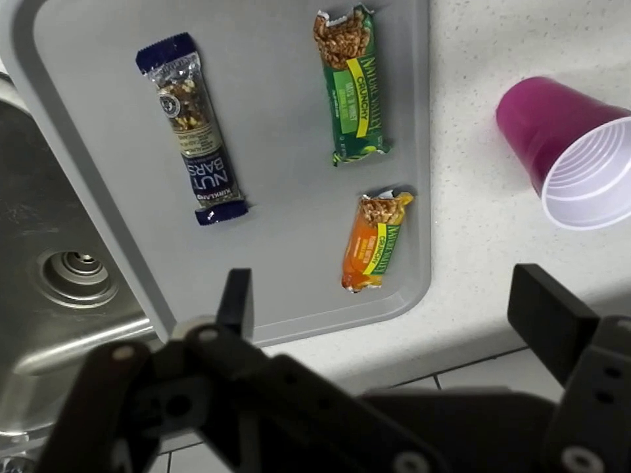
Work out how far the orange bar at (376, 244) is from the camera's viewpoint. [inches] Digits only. 18.5
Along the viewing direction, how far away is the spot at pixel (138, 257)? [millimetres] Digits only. 462
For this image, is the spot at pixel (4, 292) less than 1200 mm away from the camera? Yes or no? Yes.
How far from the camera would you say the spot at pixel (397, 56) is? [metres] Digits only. 0.382
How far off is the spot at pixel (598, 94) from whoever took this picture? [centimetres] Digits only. 43.4
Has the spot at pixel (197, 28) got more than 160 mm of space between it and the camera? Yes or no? Yes.
